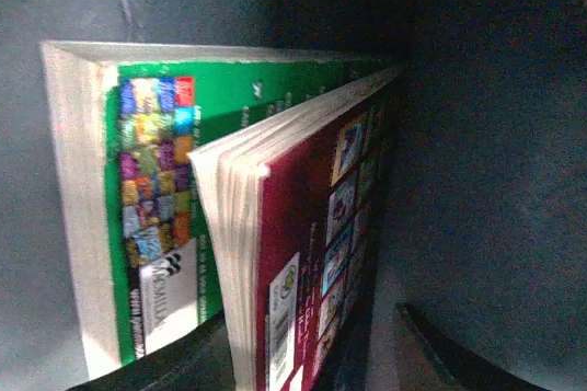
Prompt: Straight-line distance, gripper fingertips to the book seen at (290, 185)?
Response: 5.6cm

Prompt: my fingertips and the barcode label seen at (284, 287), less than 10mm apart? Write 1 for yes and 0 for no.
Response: 0

